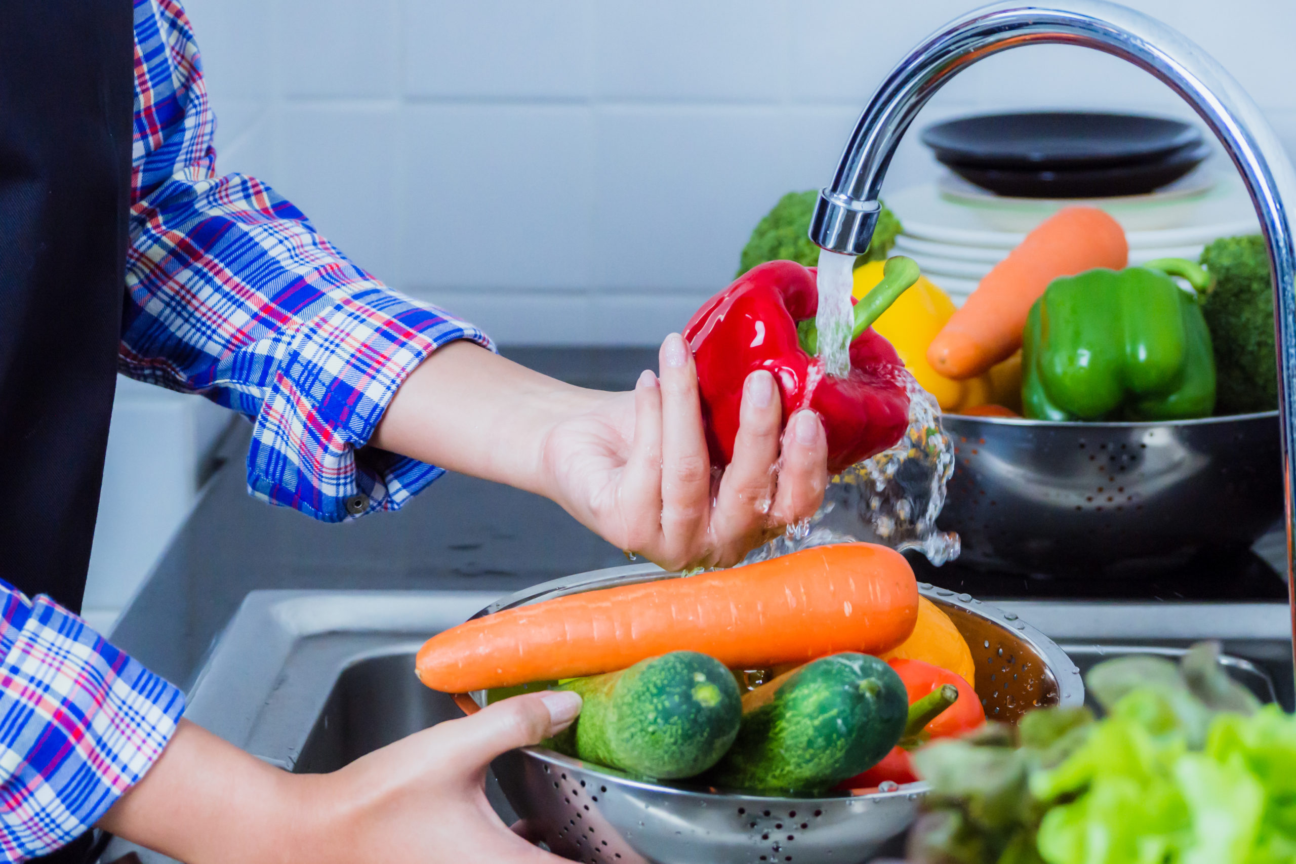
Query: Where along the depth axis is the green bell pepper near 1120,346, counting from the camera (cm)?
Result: ~97.4 centimeters.
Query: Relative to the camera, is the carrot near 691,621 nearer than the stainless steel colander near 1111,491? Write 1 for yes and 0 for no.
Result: 1
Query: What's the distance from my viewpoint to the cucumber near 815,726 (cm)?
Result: ~68.8 centimeters.
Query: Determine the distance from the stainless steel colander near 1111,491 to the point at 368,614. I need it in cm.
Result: ~35.4 centimeters.
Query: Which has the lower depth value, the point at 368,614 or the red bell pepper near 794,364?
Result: The red bell pepper near 794,364.
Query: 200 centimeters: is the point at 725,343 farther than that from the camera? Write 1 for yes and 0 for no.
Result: 0
